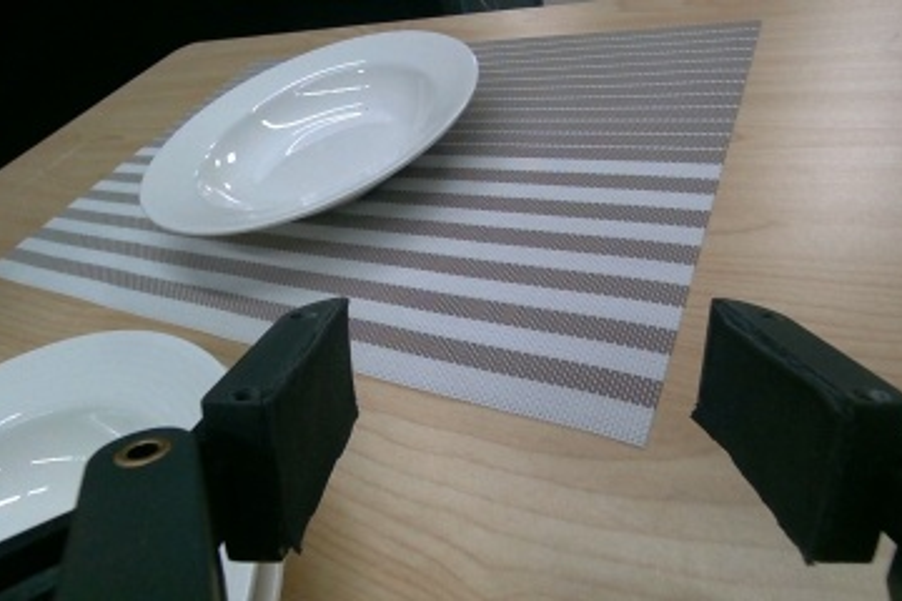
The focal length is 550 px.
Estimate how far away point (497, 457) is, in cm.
18.6
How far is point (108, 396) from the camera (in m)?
0.19
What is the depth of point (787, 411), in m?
0.07
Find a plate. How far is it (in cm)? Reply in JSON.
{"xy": [309, 133], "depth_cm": 37.6}
